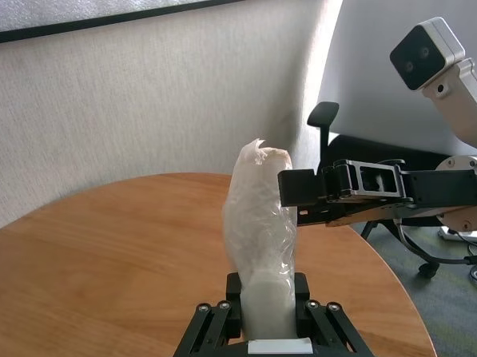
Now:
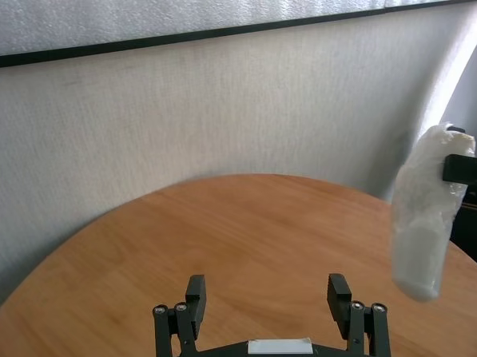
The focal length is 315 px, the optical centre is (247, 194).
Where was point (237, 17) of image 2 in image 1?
[80, 9]
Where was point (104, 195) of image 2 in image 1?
out of view
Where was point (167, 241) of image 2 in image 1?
[41, 272]
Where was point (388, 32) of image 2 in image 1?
[254, 18]
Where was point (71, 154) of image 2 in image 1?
out of view
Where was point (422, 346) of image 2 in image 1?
hidden
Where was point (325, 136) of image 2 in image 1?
[212, 125]
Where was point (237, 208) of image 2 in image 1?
[122, 218]
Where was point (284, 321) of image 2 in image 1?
[179, 327]
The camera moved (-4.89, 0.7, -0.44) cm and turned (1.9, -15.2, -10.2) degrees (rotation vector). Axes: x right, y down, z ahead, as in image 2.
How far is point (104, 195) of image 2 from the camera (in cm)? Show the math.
Match in image 1: out of view, so can't triangulate
Depth ≈ 50.1 cm
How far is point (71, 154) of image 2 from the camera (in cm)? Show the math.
Match in image 1: out of view, so can't triangulate
Depth ≈ 44.2 cm
